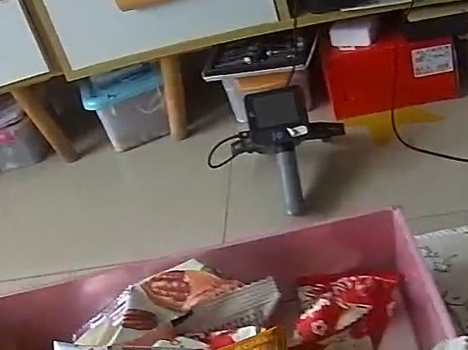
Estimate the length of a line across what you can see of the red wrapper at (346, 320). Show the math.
True size ≈ 3.6 cm
Edge pixels: (301, 311), (385, 328)
Apparent size = sqrt((385 - 301)^2 + (328 - 311)^2) = 86 px
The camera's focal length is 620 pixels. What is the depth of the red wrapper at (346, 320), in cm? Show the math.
Distance = focal length * true size / apparent size = 620 * 3.6 / 86 = 26.0 cm
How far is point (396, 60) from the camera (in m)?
0.942
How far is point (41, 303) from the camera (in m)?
0.316
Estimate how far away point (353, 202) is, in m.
0.866
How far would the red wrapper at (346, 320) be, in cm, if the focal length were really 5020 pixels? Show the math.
Distance = focal length * true size / apparent size = 5020 * 3.6 / 86 = 210.1 cm
